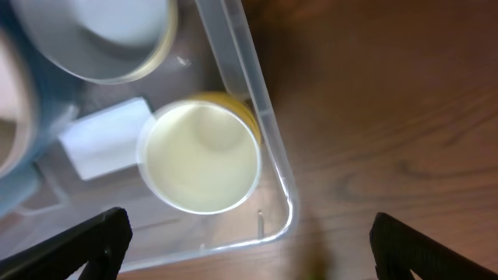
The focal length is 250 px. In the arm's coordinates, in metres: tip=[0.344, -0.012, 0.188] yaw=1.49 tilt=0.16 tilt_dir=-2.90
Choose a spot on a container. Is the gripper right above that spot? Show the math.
Container: at (179, 236)
Spot straight below the gripper: (252, 163)
Offset right in the picture ~ -0.103 m
Offset up in the picture ~ -0.162 m
Picture right, in the arm's axes = (cos(yaw), sin(yaw)) = (cos(1.49), sin(1.49)) = (0.081, 0.997)
Picture up, in the arm's axes = (-sin(yaw), cos(yaw)) = (-0.997, 0.081)
Move = offset right * picture right + offset up * picture up = -0.103 * (0.081, 0.997) + (-0.162) * (-0.997, 0.081) = (0.153, -0.116) m
Goal = tip + move = (0.344, -0.012) + (0.153, -0.116) = (0.497, -0.128) m
Distance to move = sqrt(0.153**2 + (-0.116)**2) = 0.192 m
Lined up (within 0.02 m)? 0.192 >= 0.02, so no
